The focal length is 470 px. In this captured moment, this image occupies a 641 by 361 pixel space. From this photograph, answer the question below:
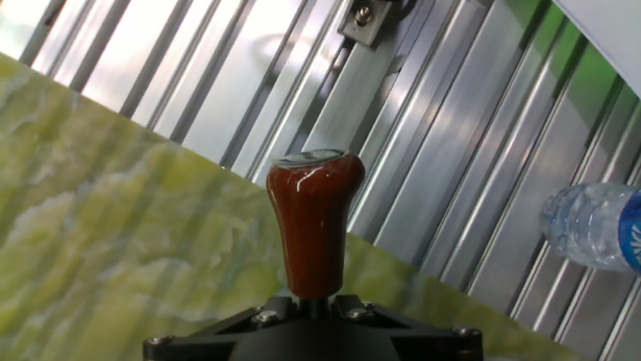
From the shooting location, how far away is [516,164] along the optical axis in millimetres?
360

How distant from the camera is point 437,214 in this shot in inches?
13.98

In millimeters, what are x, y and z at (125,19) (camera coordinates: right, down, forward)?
(-141, -117, 341)

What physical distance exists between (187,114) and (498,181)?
0.782 ft

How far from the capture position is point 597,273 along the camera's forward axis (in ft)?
1.19

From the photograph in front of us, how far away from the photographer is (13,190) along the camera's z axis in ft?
1.10

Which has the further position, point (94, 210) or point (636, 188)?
point (94, 210)

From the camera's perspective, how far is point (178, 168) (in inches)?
13.43

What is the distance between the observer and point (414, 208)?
0.35m

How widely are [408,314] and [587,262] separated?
0.13 meters

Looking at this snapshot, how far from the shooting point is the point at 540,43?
362 millimetres

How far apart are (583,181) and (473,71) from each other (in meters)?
0.12

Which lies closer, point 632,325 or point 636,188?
point 636,188

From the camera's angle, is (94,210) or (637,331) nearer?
(94,210)

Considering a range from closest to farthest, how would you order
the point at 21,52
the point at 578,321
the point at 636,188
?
the point at 636,188 < the point at 21,52 < the point at 578,321

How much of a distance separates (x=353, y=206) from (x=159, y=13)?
0.20 meters

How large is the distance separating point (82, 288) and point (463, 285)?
276mm

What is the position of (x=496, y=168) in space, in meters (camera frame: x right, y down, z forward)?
(0.134, -0.009, 0.359)

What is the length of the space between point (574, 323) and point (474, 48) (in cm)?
22.2

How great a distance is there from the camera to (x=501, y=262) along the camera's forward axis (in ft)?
1.17

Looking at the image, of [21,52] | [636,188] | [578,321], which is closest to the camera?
[636,188]

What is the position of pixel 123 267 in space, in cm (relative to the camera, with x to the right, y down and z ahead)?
(-14.0, 6.2, 33.9)

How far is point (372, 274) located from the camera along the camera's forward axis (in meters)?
0.35
